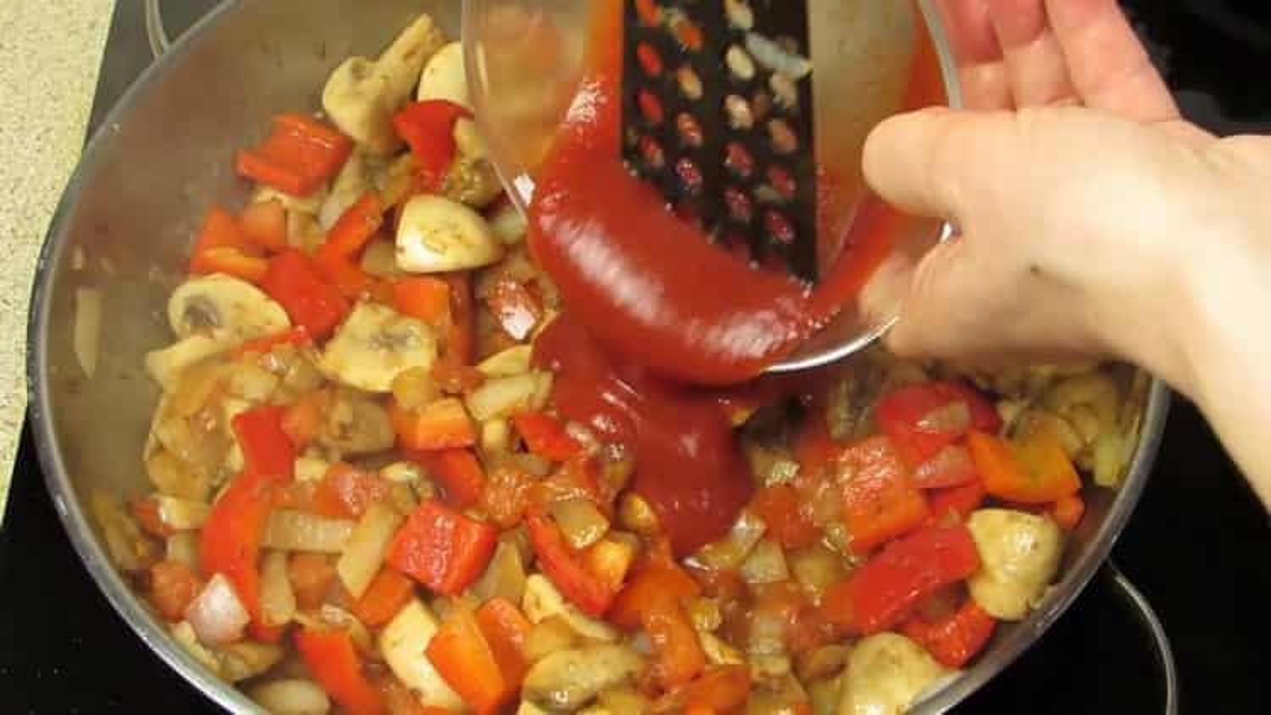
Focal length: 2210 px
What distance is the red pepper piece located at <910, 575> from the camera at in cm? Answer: 49.2 cm
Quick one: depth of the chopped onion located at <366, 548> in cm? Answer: 49.9 cm
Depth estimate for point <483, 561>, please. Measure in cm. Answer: 50.4 cm
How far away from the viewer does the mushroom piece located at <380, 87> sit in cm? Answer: 55.9 cm
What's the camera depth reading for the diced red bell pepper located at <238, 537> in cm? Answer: 50.1 cm
